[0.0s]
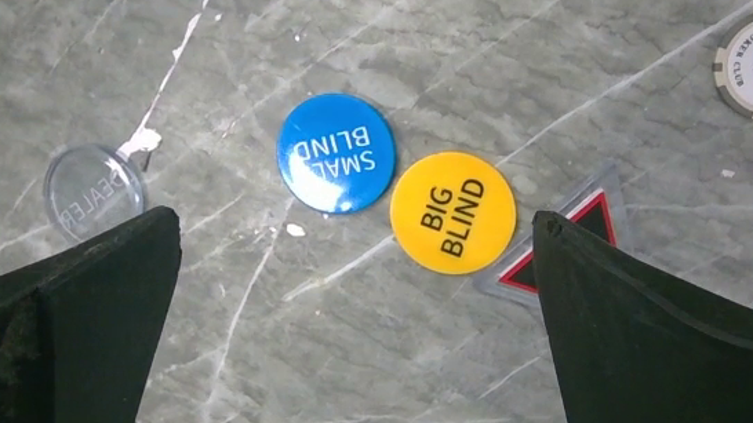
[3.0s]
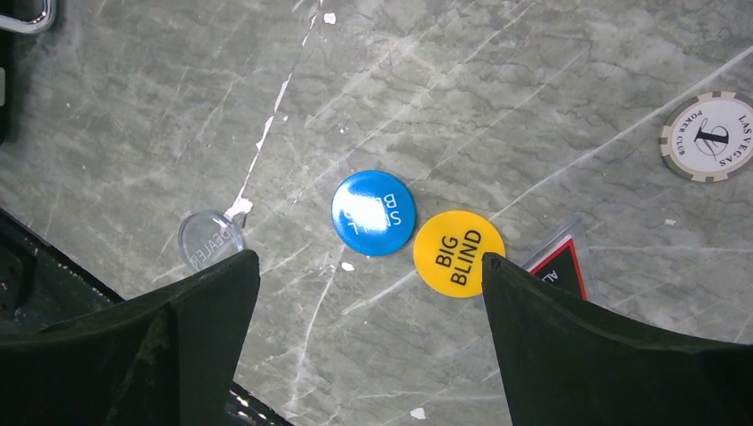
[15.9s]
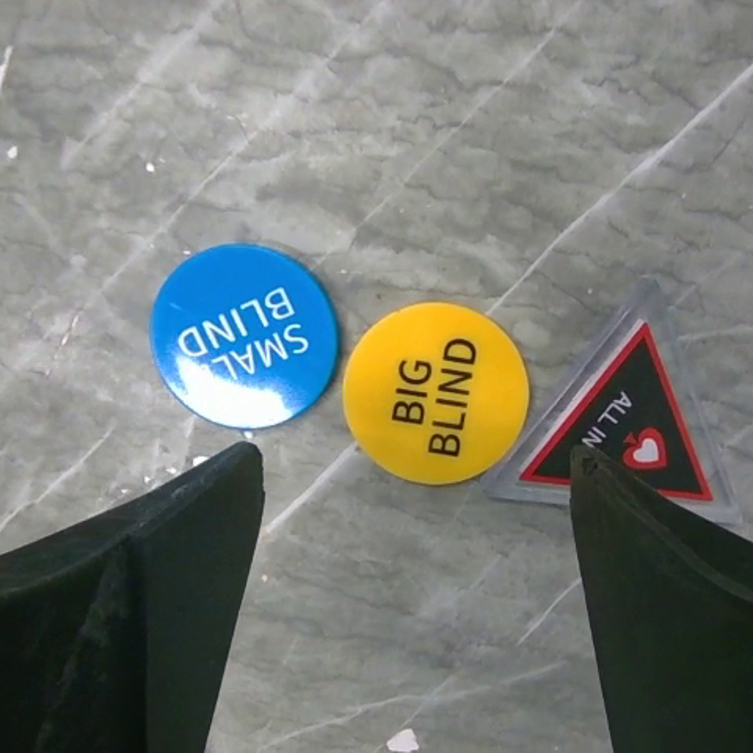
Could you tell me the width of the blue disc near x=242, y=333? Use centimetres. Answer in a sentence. The real width of the blue disc near x=242, y=333 is roughly 5.1 cm.
